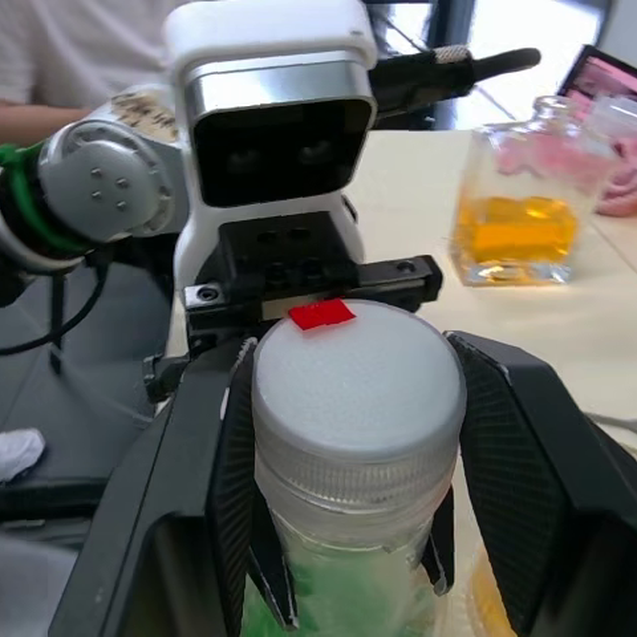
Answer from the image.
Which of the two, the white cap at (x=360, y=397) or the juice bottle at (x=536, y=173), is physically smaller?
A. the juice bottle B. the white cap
B
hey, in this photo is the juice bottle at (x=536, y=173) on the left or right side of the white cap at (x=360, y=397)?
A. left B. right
B
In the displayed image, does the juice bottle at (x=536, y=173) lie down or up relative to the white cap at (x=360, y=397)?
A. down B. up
B
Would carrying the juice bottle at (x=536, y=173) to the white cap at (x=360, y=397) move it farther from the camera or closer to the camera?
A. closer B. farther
A
